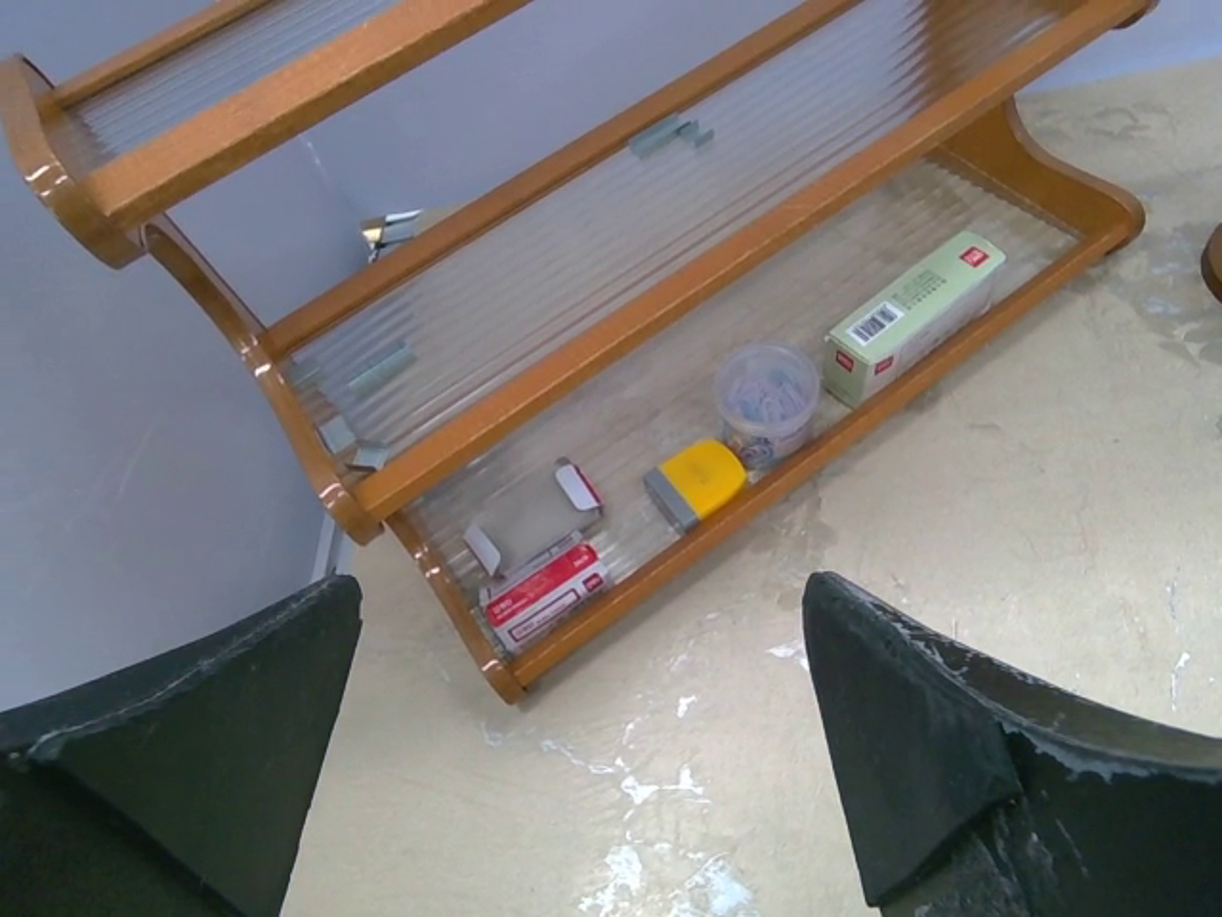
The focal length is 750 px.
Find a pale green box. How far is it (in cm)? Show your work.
Pixel: (944, 291)
Edges: (889, 287), (934, 346)
Size in pixels = sqrt((934 - 889)^2 + (346 - 287)^2) = 74 px
True size ≈ 4.6 cm
Depth = focal length * true size / size in pixels = 750 * 4.6 / 74 = 46.6 cm
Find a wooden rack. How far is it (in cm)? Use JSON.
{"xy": [592, 287], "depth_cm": 36.0}
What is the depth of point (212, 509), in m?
0.461
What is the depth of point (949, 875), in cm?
8.4
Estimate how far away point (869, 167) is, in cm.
35.2
